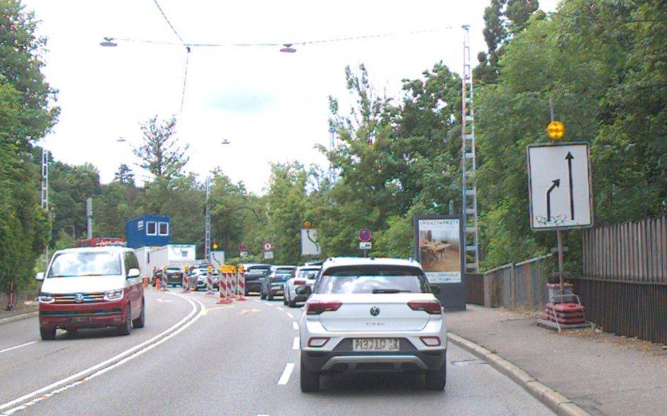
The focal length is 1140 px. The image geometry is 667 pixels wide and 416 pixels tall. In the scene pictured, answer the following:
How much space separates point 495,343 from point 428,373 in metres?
6.33

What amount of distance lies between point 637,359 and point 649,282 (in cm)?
331

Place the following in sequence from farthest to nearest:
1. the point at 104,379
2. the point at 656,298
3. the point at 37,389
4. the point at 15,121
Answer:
the point at 15,121 → the point at 656,298 → the point at 104,379 → the point at 37,389

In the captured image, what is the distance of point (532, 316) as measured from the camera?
26514 mm

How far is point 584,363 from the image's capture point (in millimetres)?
15069

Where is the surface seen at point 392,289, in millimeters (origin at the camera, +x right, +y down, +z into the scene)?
(668, 886, 12941)

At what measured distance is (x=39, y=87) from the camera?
4491 centimetres

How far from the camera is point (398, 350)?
41.5 feet

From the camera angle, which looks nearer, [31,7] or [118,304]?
[118,304]

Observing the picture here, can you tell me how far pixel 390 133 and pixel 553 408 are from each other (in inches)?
2259

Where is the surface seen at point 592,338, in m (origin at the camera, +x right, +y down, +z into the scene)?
(4.48, 2.14, 19.37)

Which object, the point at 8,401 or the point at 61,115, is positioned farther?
the point at 61,115

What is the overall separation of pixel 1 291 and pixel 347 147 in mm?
25169

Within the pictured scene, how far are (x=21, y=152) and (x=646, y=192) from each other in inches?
1130

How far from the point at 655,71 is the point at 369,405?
1176cm

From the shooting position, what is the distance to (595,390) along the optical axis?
39.5ft

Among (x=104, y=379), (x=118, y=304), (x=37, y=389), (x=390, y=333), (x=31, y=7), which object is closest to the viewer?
(x=390, y=333)

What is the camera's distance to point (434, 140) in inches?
2542

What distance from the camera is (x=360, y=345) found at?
41.7 feet

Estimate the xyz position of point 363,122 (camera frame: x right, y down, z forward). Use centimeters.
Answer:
(194, -521, 7332)

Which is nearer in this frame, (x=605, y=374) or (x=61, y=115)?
(x=605, y=374)

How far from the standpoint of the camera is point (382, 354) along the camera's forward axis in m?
12.7

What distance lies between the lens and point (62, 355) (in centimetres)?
2015
